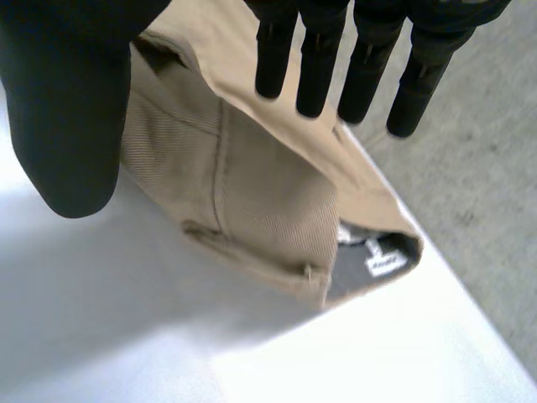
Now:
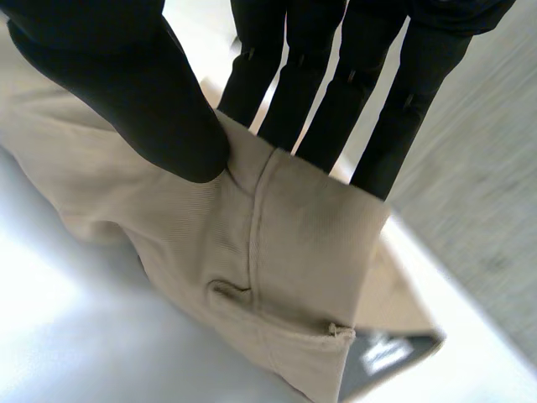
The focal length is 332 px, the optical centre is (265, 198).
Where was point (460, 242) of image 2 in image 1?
[437, 197]
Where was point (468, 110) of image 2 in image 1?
[466, 68]
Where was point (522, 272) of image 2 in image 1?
[489, 227]
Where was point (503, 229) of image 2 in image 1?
[479, 187]
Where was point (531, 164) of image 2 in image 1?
[516, 127]
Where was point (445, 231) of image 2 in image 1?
[425, 186]
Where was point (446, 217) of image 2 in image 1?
[428, 173]
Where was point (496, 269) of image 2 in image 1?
[466, 223]
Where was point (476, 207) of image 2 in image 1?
[458, 165]
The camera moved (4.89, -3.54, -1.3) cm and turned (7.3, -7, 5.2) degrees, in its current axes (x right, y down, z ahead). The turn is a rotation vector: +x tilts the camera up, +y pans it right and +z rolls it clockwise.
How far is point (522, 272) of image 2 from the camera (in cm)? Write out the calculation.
Same point in image 1: (489, 227)
Lens distortion: small
Without the rotation = (489, 227) rotated by (-7.3, 7, -5.2) degrees = (562, 250)
Disparity in x = 562 − 522 = 40 px
Pixels from centre = 562 − 265 = 297 px
Depth = (focal length × move right − pixels from centre × move ahead) ÷ disparity = (332 × 4.89 − 297 × (-1.3)) ÷ 40 = (1623.48 − (-386.1)) ÷ 40 = 2009.58 ÷ 40 = 50.2 cm
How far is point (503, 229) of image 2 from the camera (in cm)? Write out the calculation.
Same point in image 1: (479, 187)
Lens distortion: small
Without the rotation = (479, 187) rotated by (-7.3, 7, -5.2) degrees = (542, 207)
Disparity in x = 542 − 503 = 39 px
Pixels from centre = 542 − 265 = 277 px
Depth = (focal length × move right − pixels from centre × move ahead) ÷ disparity = (332 × 4.89 − 277 × (-1.3)) ÷ 39 = (1623.48 − (-360.1)) ÷ 39 = 1983.58 ÷ 39 = 50.9 cm
